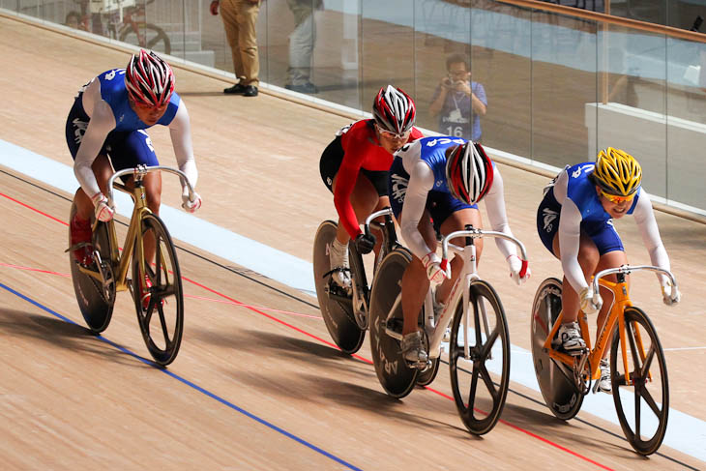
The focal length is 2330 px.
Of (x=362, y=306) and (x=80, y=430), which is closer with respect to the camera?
(x=80, y=430)

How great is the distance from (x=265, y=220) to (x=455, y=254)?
619 cm

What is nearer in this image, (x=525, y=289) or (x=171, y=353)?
(x=171, y=353)

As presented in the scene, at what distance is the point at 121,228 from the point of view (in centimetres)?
1395

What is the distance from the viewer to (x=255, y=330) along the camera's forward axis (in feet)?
35.9

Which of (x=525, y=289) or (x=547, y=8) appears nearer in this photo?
(x=525, y=289)

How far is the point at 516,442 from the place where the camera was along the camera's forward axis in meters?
8.69

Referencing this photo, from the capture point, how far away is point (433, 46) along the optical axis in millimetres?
19484

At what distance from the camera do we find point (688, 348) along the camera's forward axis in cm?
1135

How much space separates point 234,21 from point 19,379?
13.1 meters

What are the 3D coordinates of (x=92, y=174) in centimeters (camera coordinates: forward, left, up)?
(921, 103, 24)

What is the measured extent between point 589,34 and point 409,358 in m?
9.02

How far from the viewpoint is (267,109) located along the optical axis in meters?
21.4

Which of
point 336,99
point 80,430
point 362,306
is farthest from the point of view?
point 336,99

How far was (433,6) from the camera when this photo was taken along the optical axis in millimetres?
19656

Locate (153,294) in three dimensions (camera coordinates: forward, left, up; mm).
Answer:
(9117, 781, -231)

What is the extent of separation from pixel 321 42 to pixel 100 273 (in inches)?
477

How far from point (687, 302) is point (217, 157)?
19.8ft

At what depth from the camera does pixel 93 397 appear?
343 inches

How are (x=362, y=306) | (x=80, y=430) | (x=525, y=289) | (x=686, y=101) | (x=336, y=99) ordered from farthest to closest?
(x=336, y=99) > (x=686, y=101) > (x=525, y=289) > (x=362, y=306) > (x=80, y=430)

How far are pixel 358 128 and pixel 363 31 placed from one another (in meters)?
11.5

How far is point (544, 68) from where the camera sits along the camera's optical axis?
58.6 feet

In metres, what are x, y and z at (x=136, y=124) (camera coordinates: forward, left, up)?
(9.49, 0.88, 0.45)
